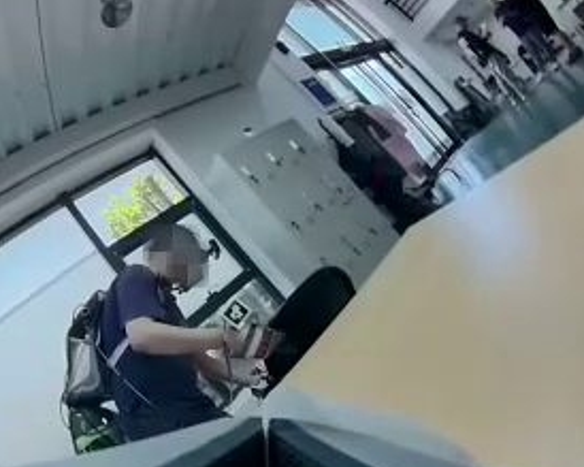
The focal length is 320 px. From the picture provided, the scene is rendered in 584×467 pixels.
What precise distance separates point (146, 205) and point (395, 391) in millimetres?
2500

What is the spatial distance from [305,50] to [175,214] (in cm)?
300.9

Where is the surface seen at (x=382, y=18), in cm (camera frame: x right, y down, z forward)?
(143.0, -336.1, 445.9)

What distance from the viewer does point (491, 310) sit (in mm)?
361

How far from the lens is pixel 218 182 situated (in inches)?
90.07

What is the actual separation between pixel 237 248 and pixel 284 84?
1938 mm

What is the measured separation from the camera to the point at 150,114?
2.376 meters

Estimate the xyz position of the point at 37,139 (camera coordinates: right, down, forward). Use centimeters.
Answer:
(-178.2, -69.0, 185.2)

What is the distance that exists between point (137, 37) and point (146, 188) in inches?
46.05

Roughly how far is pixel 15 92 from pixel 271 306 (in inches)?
92.48

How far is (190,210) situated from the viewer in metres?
2.562

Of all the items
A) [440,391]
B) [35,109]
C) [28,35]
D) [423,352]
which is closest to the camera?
[440,391]

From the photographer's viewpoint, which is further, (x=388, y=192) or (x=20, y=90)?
(x=388, y=192)

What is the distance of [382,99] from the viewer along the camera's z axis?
421.9cm

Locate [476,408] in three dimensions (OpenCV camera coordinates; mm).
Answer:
(171, 157, 248)

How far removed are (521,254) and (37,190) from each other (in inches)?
100.78

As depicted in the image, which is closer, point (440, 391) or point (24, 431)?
point (440, 391)

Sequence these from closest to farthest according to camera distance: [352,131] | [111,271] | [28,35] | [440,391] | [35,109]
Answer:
1. [440,391]
2. [28,35]
3. [35,109]
4. [111,271]
5. [352,131]

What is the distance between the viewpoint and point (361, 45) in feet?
14.557

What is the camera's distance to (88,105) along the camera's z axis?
202.5 cm

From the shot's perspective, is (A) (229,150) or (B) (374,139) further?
(B) (374,139)

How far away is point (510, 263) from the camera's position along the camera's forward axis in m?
0.413

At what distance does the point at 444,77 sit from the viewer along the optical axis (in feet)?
14.380
